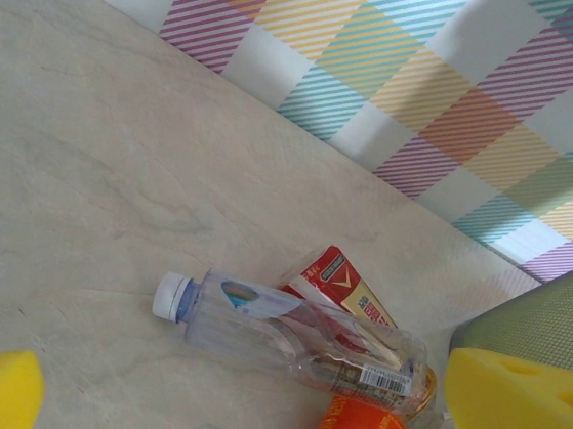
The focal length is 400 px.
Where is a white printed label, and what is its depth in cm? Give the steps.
Pixel: (396, 382)
Edges: (361, 372), (410, 387)
Apparent span = √((410 - 361)² + (387 - 372)²) = 51 px
Actual span ≈ 3.1 cm
Depth = focal length · actual span / apparent span = 400 · 3.1 / 51 = 24.3 cm
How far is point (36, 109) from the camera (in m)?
0.33
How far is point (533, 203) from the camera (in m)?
0.60
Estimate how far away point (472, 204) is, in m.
0.61
